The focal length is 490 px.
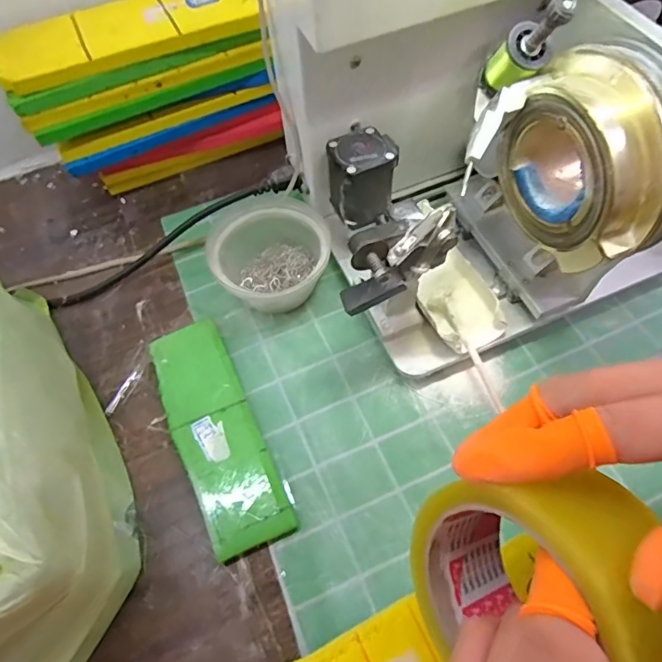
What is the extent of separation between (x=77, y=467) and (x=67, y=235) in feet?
0.898

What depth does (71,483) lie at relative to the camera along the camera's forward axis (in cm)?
28.0

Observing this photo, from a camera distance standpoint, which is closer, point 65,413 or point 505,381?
point 65,413

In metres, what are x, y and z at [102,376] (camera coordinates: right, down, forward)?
(-0.186, 0.037, 0.399)

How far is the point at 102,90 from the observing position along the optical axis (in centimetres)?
40.8

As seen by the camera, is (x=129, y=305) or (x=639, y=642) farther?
(x=129, y=305)

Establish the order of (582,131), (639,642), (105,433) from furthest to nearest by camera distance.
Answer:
(105,433), (582,131), (639,642)

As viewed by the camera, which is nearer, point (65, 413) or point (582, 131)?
point (582, 131)

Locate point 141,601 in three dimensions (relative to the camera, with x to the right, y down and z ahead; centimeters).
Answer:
(-12.3, 17.6, 31.8)

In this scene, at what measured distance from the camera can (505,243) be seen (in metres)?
0.396

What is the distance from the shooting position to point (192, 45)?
0.410 metres

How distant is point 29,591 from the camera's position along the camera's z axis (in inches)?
8.86

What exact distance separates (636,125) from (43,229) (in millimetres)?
497

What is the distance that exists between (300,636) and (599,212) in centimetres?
30.3

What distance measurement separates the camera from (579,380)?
0.658ft

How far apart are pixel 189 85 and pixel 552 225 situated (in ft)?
1.094

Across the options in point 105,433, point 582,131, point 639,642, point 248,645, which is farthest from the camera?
point 105,433

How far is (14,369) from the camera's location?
292 millimetres

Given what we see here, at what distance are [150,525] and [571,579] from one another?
278mm

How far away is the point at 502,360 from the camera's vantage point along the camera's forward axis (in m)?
0.391

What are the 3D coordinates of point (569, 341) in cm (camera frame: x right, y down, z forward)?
(19.4, 0.9, 39.9)

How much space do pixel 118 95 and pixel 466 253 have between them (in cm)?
32.5

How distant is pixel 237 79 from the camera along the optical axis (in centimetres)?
44.7
